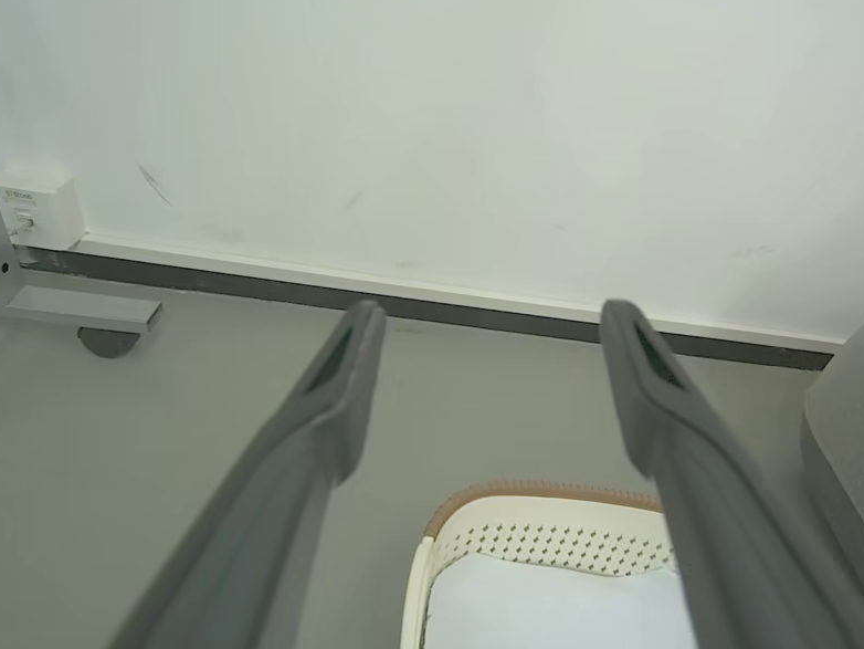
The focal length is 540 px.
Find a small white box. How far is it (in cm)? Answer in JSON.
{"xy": [40, 208], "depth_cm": 67.5}
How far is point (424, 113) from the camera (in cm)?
66.2
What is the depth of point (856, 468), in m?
0.567
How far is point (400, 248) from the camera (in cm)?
77.1
